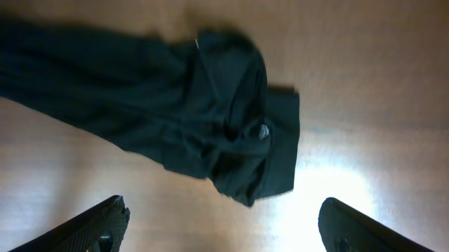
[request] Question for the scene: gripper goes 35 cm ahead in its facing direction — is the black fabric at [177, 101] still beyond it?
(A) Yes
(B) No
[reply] B
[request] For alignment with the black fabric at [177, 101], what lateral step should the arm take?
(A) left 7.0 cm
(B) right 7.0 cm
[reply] A
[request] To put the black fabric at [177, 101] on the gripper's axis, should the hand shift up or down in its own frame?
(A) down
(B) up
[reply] A
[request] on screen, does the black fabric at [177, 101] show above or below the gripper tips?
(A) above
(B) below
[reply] A
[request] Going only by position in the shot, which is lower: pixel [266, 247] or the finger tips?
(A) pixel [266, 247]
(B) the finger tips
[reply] A
